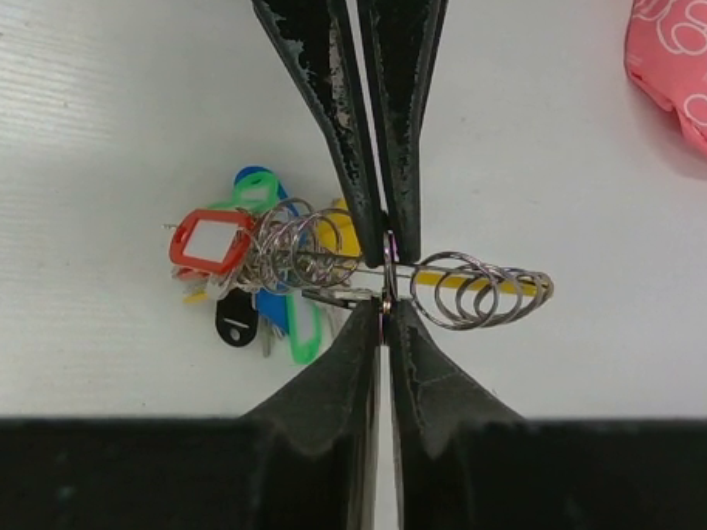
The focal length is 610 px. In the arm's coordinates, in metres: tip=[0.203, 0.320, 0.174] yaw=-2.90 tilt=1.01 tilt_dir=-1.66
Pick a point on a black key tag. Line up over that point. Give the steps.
Black key tag: at (235, 319)
Spot straight below the gripper: (236, 289)
Offset right in the picture ≈ 0.000 m
Offset up in the picture ≈ -0.014 m
Picture right, in the arm's axes = (cos(yaw), sin(yaw)) = (cos(-2.90), sin(-2.90)) = (-0.971, -0.239)
Picture up, in the arm's axes = (-sin(yaw), cos(yaw)) = (0.239, -0.971)
Move = offset right · picture right + offset up · picture up = 0.000 · (-0.971, -0.239) + (-0.014) · (0.239, -0.971) = (-0.003, 0.014) m
Goal = tip + move = (0.203, 0.320) + (-0.003, 0.014) = (0.200, 0.334) m
Distance to move = √((-0.003)² + 0.014²) = 0.014 m
Lined up to begin with (within 0.02 m)? 0.014 < 0.02, so yes
